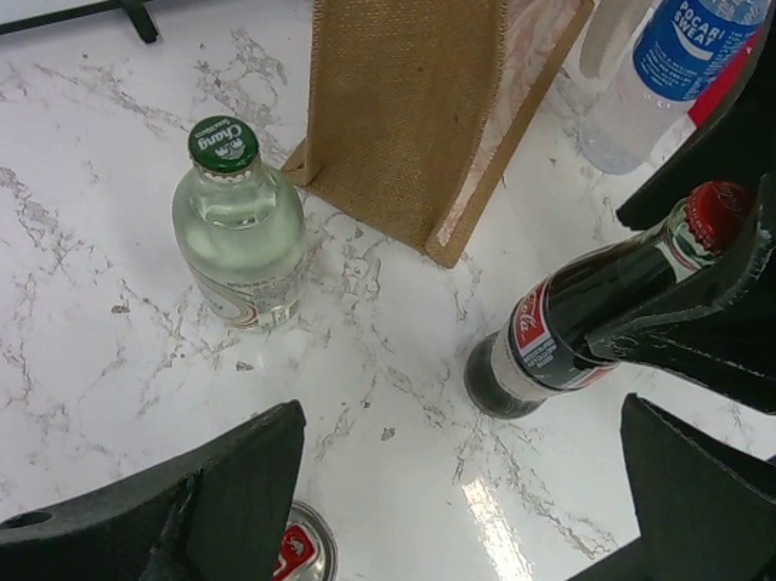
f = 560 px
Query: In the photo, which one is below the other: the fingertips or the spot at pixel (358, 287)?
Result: the fingertips
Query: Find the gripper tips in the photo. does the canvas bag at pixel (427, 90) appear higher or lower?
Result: higher
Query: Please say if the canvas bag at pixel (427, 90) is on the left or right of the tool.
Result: left
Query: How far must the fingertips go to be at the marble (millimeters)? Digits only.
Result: 245
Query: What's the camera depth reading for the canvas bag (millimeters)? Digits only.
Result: 305
